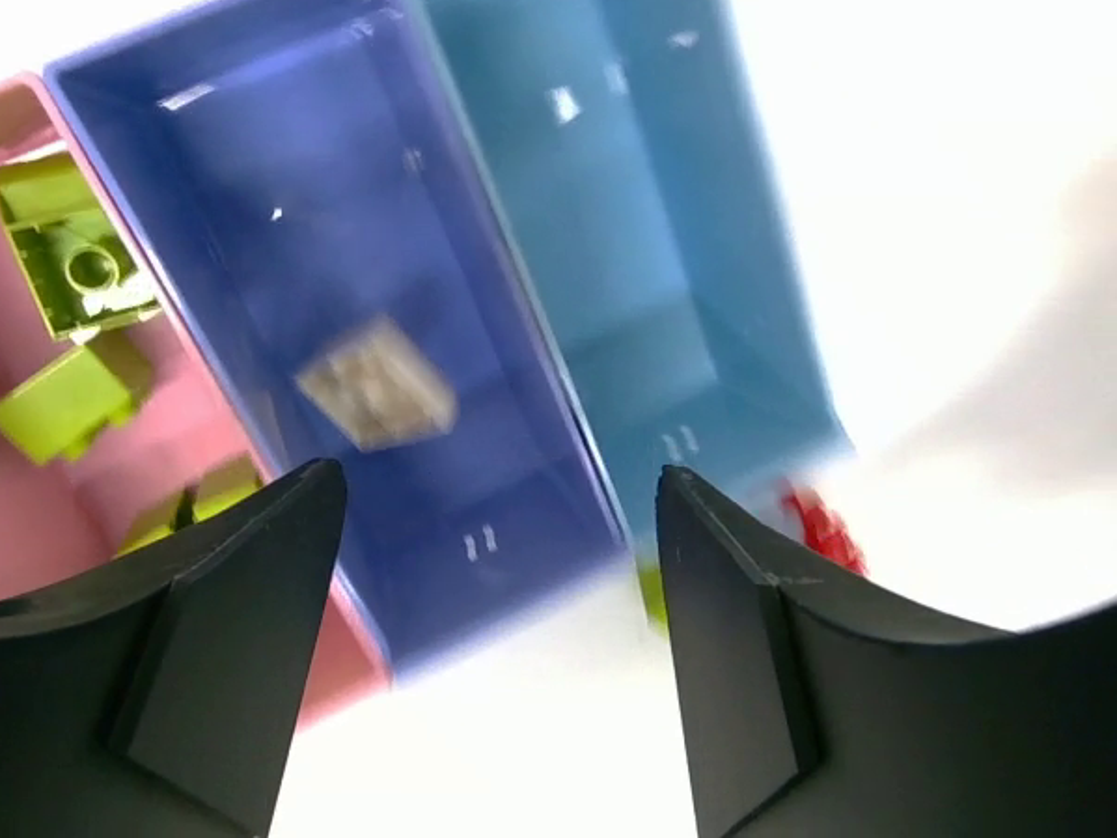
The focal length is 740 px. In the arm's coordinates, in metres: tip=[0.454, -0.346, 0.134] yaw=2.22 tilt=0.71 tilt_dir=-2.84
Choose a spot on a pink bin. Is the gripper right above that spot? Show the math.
Pink bin: pixel (12, 525)
Going straight down, the gripper lands at: (428, 396)
Error right in the picture ≈ -0.113 m
Error up in the picture ≈ -0.026 m
Picture right, in the arm's axes = (cos(yaw), sin(yaw)) = (cos(2.22), sin(2.22)) = (-0.605, 0.797)
Picture up, in the arm's axes = (-sin(yaw), cos(yaw)) = (-0.797, -0.605)
Move = error right × picture right + error up × picture up = -0.113 × (-0.605, 0.797) + (-0.026) × (-0.797, -0.605) = (0.089, -0.074) m
Target = tip + move = (0.454, -0.346) + (0.089, -0.074) = (0.543, -0.420) m
Distance to move = √(0.089² + (-0.074)²) = 0.116 m
Lined up (within 0.02 m)? 0.116 ≥ 0.02, so no
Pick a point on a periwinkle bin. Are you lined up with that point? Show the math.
Periwinkle bin: pixel (273, 142)
Going straight down, the gripper lands at: (428, 396)
Error right in the picture ≈ -0.042 m
Error up in the picture ≈ 0.075 m
Picture right, in the arm's axes = (cos(yaw), sin(yaw)) = (cos(2.22), sin(2.22)) = (-0.605, 0.797)
Picture up, in the arm's axes = (-sin(yaw), cos(yaw)) = (-0.797, -0.605)
Move = error right × picture right + error up × picture up = -0.042 × (-0.605, 0.797) + 0.075 × (-0.797, -0.605) = (-0.034, -0.079) m
Target = tip + move = (0.454, -0.346) + (-0.034, -0.079) = (0.420, -0.425) m
Distance to move = √((-0.034)² + (-0.079)²) = 0.086 m
Lined up (within 0.02 m)? 0.086 ≥ 0.02, so no
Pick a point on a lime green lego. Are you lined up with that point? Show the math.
Lime green lego: pixel (92, 391)
Going straight down, the gripper lands at: (428, 396)
Error right in the picture ≈ -0.092 m
Error up in the picture ≈ 0.007 m
Picture right, in the arm's axes = (cos(yaw), sin(yaw)) = (cos(2.22), sin(2.22)) = (-0.605, 0.797)
Picture up, in the arm's axes = (-sin(yaw), cos(yaw)) = (-0.797, -0.605)
Move = error right × picture right + error up × picture up = -0.092 × (-0.605, 0.797) + 0.007 × (-0.797, -0.605) = (0.050, -0.078) m
Target = tip + move = (0.454, -0.346) + (0.050, -0.078) = (0.504, -0.424) m
Distance to move = √(0.050² + (-0.078)²) = 0.093 m
Lined up (within 0.02 m)? 0.093 ≥ 0.02, so no
